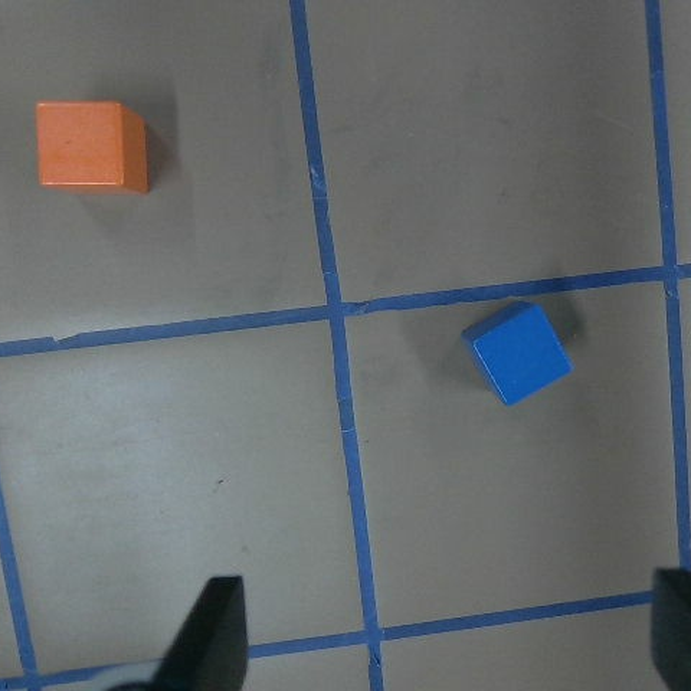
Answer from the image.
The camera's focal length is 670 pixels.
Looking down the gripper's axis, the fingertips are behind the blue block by 265 mm.
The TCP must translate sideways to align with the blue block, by 64 mm right.
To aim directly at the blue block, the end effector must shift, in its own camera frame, up.
